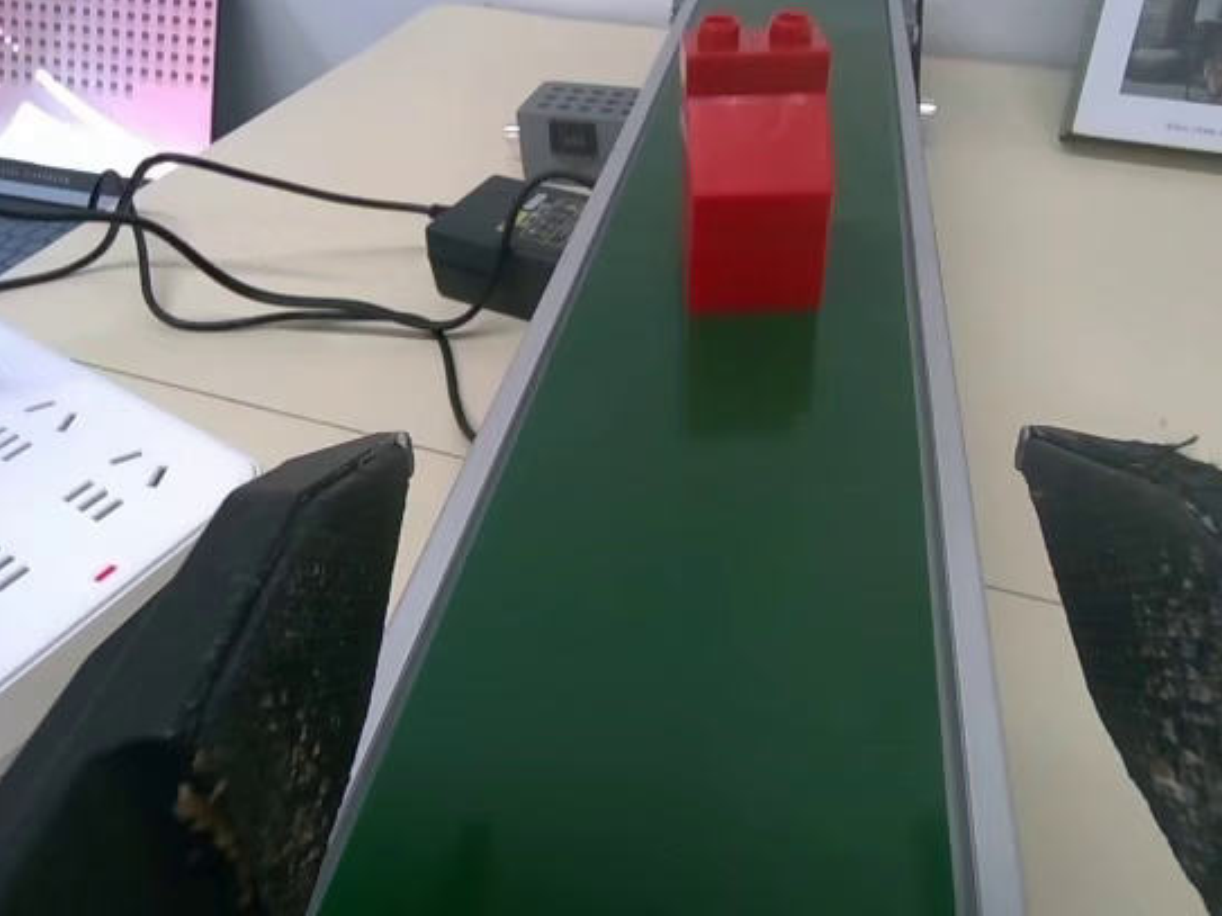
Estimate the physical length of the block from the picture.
Approximately 6.4 cm

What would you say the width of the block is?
Approximately 3.2 cm

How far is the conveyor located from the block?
Approximately 9.6 cm

